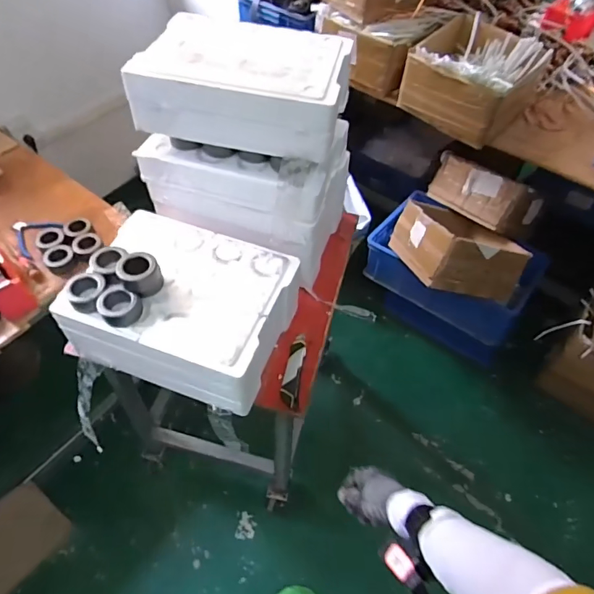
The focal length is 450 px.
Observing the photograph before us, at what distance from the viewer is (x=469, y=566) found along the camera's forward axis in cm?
45.6

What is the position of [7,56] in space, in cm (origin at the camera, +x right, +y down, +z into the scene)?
(-92.5, -77.1, 142.6)

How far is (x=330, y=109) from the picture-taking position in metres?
0.756

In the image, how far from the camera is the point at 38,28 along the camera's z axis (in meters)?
1.449

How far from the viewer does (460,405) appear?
163.4 cm

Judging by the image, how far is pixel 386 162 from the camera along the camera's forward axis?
2152 millimetres

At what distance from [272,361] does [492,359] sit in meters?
1.124

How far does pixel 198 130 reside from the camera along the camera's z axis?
0.853m

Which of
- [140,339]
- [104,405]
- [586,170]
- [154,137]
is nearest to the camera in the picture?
[140,339]

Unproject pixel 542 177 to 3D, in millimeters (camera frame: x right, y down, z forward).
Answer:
(977, -479, 1738)

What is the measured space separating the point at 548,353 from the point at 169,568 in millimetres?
1454

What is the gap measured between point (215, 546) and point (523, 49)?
1.688m

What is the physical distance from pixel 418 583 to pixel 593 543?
4.225 ft

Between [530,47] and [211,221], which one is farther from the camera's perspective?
[530,47]

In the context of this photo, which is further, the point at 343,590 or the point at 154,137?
the point at 343,590

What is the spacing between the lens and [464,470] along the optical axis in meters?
1.506

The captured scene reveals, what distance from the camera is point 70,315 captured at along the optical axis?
0.782 m

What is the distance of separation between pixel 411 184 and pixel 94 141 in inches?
54.41

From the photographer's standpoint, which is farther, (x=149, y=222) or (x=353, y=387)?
(x=353, y=387)

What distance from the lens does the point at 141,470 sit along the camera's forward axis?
4.591 feet

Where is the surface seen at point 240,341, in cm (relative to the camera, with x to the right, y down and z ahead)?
(-9.6, 7.5, 77.0)

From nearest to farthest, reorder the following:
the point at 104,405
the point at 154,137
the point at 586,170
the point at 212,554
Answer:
the point at 154,137
the point at 586,170
the point at 212,554
the point at 104,405

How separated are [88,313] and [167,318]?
5.21 inches
